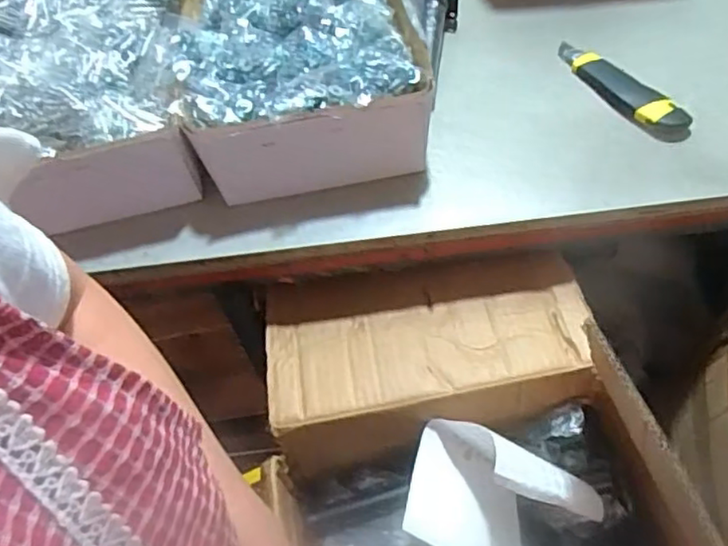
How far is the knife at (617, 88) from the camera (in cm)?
67.4
